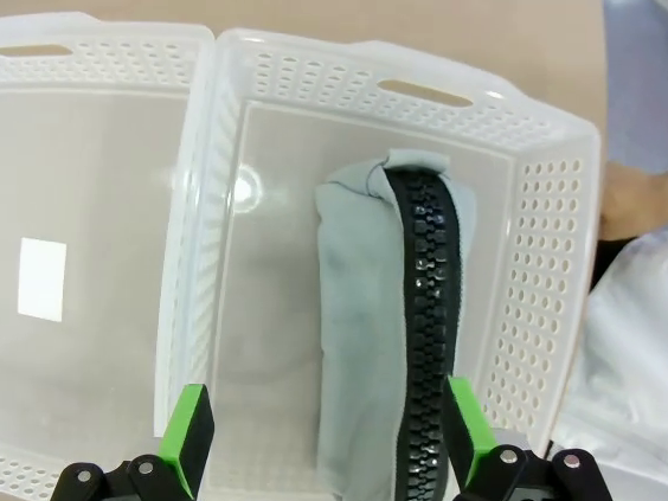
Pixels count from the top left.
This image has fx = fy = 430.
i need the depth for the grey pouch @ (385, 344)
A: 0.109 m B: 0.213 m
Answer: B
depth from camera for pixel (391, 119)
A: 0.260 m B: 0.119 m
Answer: A
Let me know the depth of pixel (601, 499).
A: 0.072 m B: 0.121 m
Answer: A
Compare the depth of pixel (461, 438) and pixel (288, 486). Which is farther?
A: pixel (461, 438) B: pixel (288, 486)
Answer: B
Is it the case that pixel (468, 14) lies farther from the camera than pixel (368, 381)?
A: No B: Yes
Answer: B
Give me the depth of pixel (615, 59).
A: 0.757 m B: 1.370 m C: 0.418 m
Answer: B
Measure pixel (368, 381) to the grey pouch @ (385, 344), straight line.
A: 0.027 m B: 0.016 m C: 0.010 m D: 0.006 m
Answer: A
